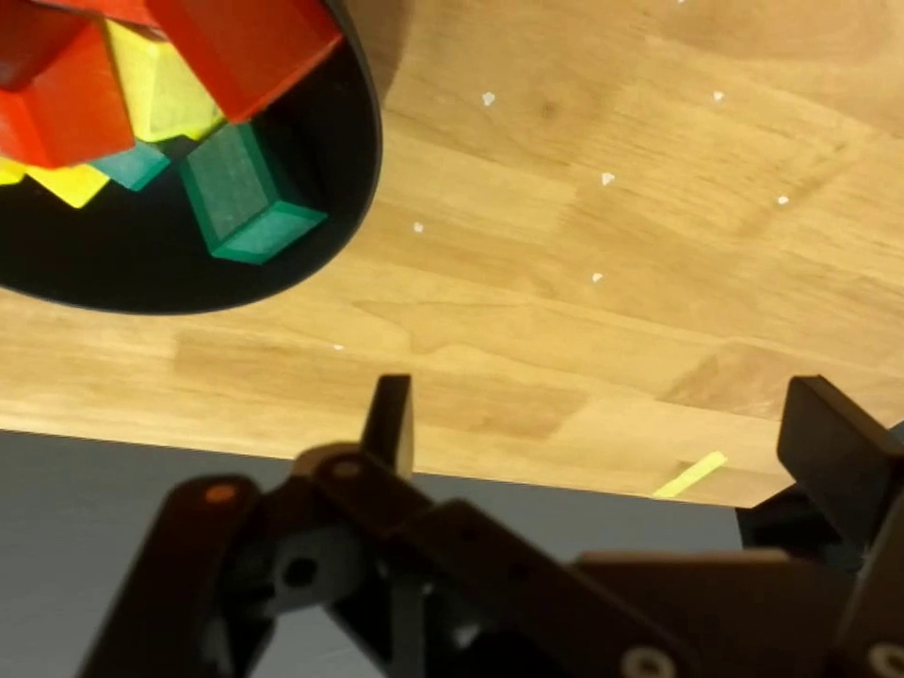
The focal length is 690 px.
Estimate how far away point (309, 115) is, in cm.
25.1
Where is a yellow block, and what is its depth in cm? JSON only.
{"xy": [169, 102], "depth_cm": 22.1}
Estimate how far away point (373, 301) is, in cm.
37.6
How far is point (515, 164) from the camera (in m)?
0.309
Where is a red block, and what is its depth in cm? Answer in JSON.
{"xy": [14, 67], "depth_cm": 18.5}
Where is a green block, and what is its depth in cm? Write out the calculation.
Location: (253, 213)
Opposite edges: (213, 134), (278, 251)
Apparent size = √((278 − 213)² + (251 − 134)²) = 134 px
True size ≈ 4.7 cm
Depth = focal length × true size / apparent size = 690 × 4.7 / 134 = 24.2 cm
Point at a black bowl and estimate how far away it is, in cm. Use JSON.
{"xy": [111, 255], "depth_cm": 25.4}
